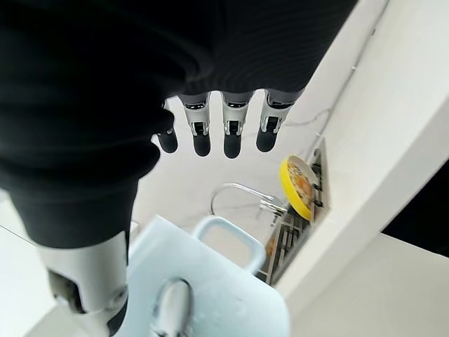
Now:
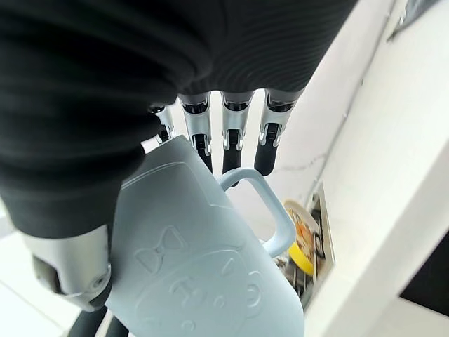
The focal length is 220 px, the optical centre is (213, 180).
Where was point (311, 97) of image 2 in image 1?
hidden
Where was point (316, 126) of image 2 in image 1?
[322, 79]
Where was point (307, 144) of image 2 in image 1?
[312, 98]
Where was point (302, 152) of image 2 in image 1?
[307, 107]
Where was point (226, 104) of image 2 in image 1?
on the gripper
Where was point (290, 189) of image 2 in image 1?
[292, 144]
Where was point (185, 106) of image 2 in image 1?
on the gripper
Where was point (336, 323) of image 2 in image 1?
[327, 255]
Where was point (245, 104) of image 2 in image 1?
on the gripper
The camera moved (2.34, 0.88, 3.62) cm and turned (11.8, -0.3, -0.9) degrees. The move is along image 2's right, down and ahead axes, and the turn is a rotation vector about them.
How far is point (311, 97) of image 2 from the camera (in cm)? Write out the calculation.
Match in image 1: hidden, so can't triangulate
Estimated depth ~ 68.1 cm
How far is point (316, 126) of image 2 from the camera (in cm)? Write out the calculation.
Match in image 1: (322, 79)
Lens distortion: small
Corrected for the turn = (322, 79) rotated by (-11.8, 0.3, 0.9) degrees = (317, 131)
Shift in y = 131 - 126 = 5 px, too small to triangulate
Estimated depth ~ 70.0 cm
